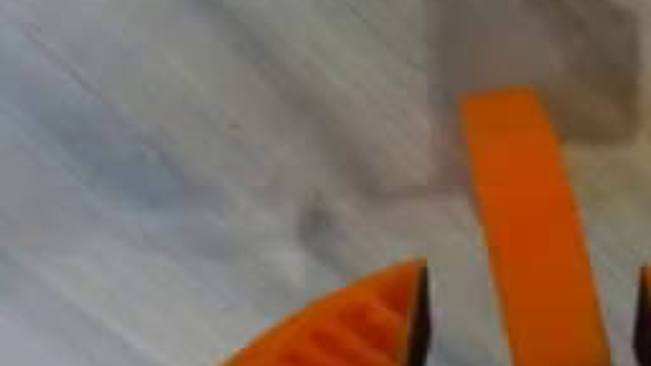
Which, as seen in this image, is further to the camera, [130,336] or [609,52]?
[130,336]

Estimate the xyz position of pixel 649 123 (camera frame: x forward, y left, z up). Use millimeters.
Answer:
(246, -88, 17)

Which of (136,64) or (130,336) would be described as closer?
(136,64)

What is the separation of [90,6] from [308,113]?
57mm

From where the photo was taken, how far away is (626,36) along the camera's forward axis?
0.239 metres

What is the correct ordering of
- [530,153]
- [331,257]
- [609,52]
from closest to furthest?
[530,153]
[609,52]
[331,257]

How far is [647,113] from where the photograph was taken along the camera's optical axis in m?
0.245

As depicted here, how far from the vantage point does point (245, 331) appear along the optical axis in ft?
0.902

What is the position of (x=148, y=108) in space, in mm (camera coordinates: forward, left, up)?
(255, 44, 19)

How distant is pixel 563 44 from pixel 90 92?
0.398 feet

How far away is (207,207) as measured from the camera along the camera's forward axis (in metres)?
0.263

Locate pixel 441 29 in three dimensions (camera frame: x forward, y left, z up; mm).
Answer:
(243, -30, 40)

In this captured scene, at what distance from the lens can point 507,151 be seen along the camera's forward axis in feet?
0.692

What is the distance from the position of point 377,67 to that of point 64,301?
0.109 meters

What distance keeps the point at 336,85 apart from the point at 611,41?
0.073 metres

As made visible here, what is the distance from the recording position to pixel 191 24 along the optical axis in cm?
24.8

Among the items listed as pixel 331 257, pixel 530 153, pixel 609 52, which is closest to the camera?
pixel 530 153

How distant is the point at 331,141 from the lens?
0.255 m

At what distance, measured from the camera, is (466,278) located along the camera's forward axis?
265mm

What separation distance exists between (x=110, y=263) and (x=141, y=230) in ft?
0.043

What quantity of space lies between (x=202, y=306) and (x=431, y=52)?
0.317 ft

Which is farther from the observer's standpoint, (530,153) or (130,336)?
(130,336)

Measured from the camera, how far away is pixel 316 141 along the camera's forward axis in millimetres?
255
